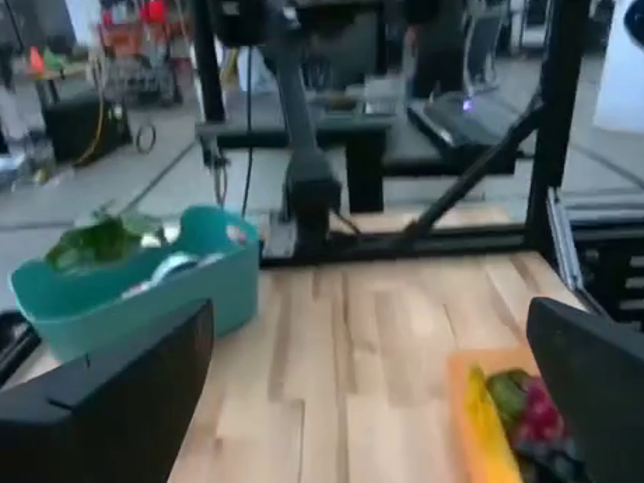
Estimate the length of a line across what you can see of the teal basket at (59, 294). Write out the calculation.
True span ~ 24.5 cm
Opposite edges: (35, 328), (258, 254)
Span in the image = sqrt((258 - 35)**2 + (328 - 254)**2) = 235 px
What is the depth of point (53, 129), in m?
4.139
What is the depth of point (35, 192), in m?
3.791
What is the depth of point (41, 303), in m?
0.547
